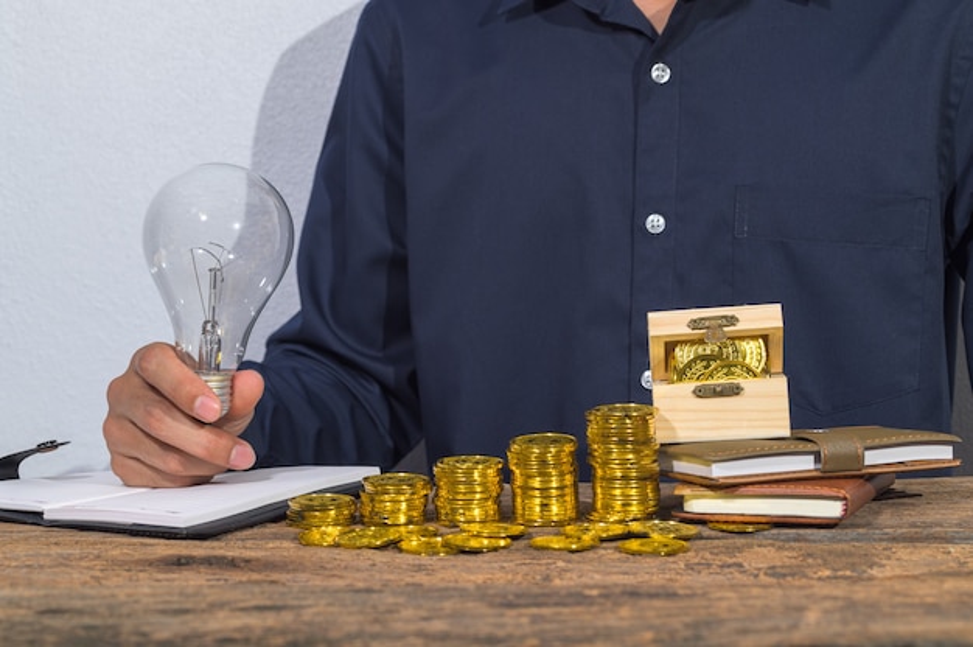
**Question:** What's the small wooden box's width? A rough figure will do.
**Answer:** About 0.09 metres across.

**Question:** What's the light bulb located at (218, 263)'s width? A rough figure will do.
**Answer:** About 0.08 metres across.

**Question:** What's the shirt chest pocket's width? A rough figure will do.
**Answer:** About 0.13 metres across.

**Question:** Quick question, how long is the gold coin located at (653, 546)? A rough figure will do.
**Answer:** I'd say 0.03 metres.

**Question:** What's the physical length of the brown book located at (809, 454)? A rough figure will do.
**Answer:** Somewhere around 0.15 metres.

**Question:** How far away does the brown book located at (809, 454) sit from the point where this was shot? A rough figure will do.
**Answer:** About 0.92 metres.

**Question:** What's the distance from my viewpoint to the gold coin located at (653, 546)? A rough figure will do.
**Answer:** About 0.86 metres from the camera.

